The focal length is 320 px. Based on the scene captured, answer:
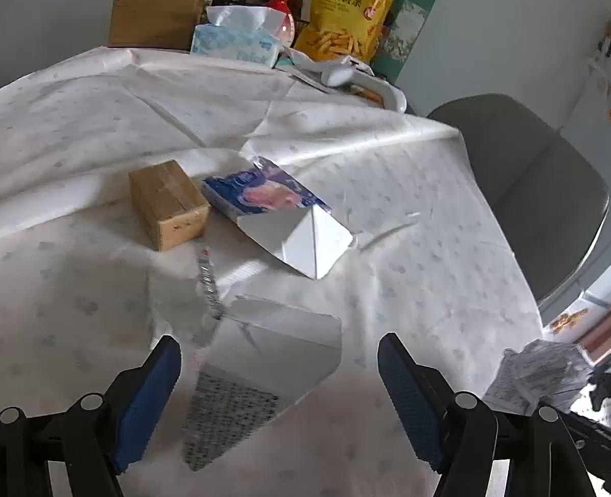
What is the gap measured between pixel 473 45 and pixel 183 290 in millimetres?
1097

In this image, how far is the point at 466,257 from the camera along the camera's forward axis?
26.4 cm

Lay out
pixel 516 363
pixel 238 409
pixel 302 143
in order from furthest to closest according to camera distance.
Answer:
pixel 302 143
pixel 516 363
pixel 238 409

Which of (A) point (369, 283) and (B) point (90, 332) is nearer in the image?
(B) point (90, 332)

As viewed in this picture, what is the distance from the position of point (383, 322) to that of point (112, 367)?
14.8cm

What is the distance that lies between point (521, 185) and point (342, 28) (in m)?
0.526

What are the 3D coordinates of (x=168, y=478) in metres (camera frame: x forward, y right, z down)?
(0.090, -0.051, 0.090)

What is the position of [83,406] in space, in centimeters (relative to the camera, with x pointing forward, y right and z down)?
(5.8, -5.6, 4.1)

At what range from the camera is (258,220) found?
0.554 ft

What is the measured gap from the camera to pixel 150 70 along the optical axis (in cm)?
33.8

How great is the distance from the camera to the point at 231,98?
0.326 metres

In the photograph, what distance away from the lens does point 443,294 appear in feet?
0.713

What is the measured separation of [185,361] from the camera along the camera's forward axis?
12.8cm

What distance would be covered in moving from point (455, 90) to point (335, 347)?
1.070 meters

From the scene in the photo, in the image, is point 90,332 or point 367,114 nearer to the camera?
point 90,332

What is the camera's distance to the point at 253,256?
0.598 feet

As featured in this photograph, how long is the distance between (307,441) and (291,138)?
0.813ft

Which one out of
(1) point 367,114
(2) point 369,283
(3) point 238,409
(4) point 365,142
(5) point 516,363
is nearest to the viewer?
(3) point 238,409

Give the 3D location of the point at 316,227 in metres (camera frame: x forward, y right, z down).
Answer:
(0.168, 0.006, -0.012)

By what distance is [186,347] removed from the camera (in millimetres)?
132

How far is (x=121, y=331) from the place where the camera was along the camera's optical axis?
12.5cm

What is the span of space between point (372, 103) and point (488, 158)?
303 millimetres

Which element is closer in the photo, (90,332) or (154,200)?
(90,332)
